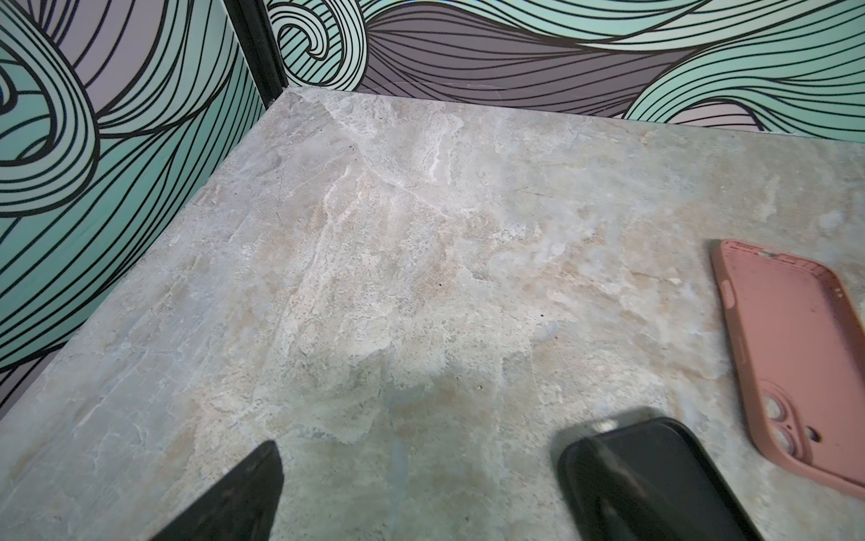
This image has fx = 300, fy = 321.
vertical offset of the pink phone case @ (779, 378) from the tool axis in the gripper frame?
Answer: 40 millimeters down
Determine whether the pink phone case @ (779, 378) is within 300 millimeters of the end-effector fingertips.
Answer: yes
